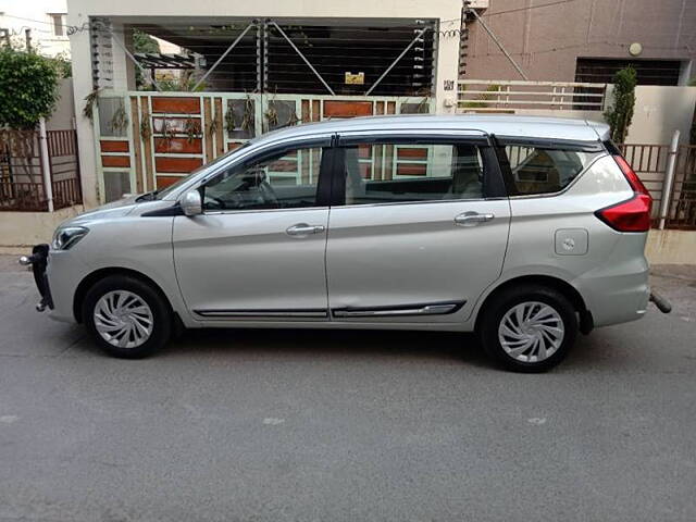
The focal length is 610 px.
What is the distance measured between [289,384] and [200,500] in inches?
55.6

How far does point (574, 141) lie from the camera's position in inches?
173

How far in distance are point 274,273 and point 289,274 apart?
11cm

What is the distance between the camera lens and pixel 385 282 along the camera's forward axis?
448cm

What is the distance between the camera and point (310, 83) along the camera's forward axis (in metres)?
10.7

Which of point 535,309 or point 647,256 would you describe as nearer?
point 535,309

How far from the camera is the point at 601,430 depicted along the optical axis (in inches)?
147

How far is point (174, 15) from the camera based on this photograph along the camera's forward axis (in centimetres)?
924

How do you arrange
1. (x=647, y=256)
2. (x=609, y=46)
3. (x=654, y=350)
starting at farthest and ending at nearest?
(x=609, y=46), (x=647, y=256), (x=654, y=350)

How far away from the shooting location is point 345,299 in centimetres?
455

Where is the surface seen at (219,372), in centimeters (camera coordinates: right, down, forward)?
(-96, 83, 454)

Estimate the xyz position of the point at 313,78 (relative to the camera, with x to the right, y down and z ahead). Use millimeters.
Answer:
(-634, -3372, 11281)

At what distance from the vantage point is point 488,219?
171 inches

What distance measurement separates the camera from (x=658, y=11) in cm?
1307

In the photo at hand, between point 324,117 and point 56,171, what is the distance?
4.16 metres

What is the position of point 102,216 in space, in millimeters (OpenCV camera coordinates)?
(-1880, -338, 4672)

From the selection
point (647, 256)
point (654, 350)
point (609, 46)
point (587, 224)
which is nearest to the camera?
point (587, 224)

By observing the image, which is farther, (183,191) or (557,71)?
(557,71)

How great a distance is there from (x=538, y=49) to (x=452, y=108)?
17.3 feet

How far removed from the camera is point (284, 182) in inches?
182

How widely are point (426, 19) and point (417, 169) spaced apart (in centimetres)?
525

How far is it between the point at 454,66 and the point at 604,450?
692cm

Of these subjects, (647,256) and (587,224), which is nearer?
(587,224)
